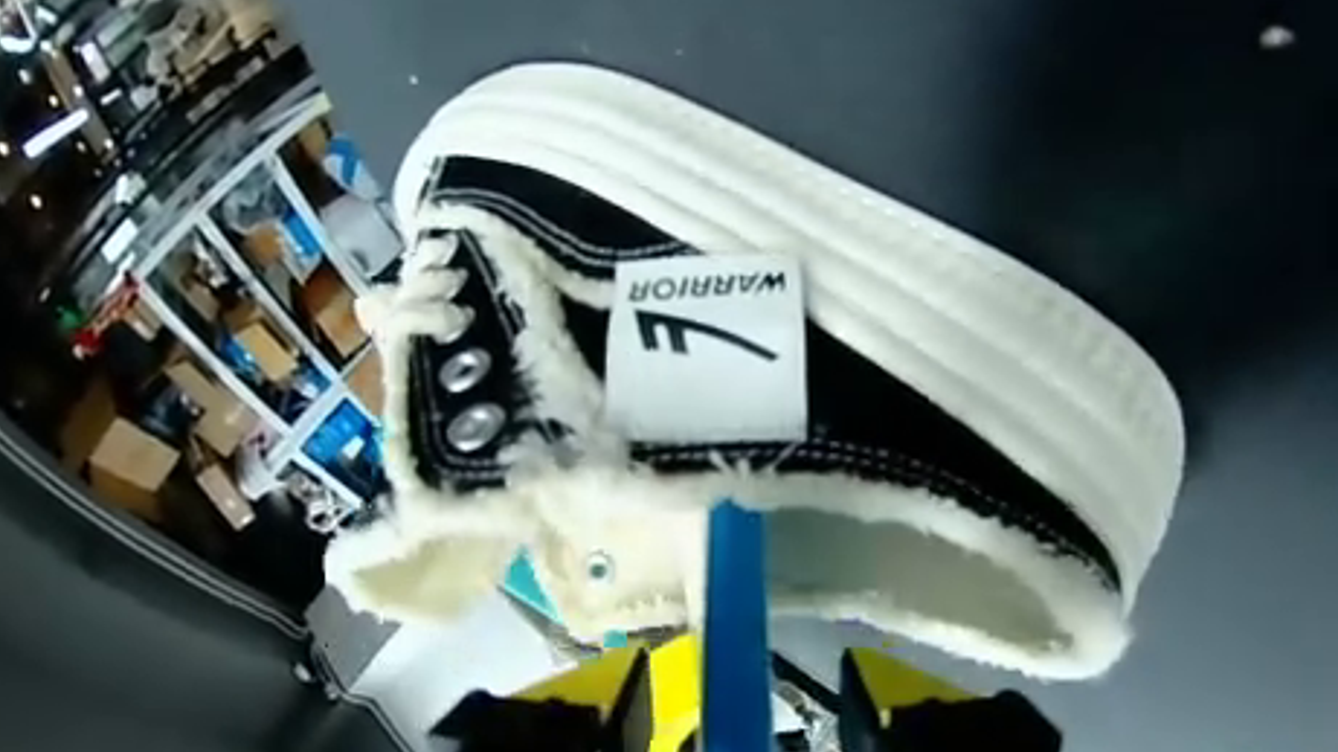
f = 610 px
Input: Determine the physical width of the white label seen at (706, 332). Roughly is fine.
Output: ~3 cm
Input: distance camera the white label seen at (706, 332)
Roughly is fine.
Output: ~10 cm
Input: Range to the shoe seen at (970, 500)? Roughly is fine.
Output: ~9 cm
